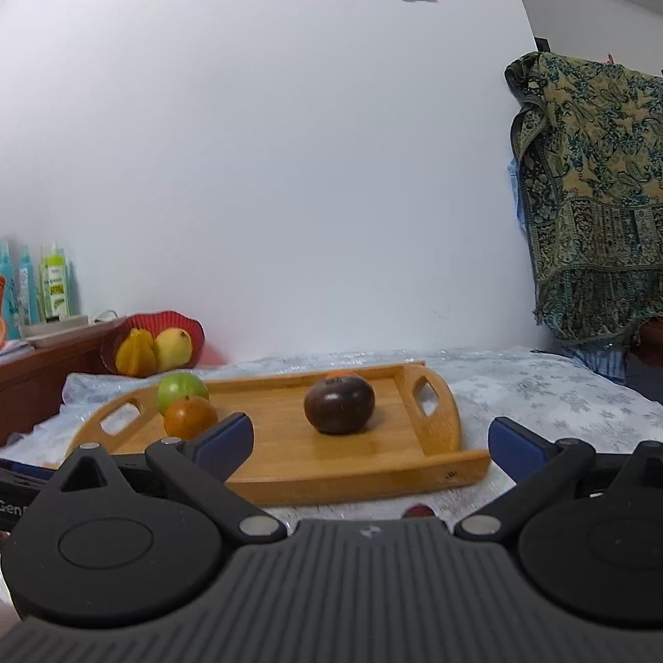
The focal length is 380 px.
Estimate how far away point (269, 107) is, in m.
0.730
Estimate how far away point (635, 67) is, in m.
1.803
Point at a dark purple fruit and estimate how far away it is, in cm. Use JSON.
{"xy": [339, 404], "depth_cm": 32.7}
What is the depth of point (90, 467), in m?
0.070
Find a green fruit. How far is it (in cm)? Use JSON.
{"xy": [181, 389], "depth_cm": 35.3}
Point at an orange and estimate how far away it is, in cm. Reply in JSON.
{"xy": [189, 417], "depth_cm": 30.7}
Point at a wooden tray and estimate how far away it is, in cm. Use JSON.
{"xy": [326, 472], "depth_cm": 24.1}
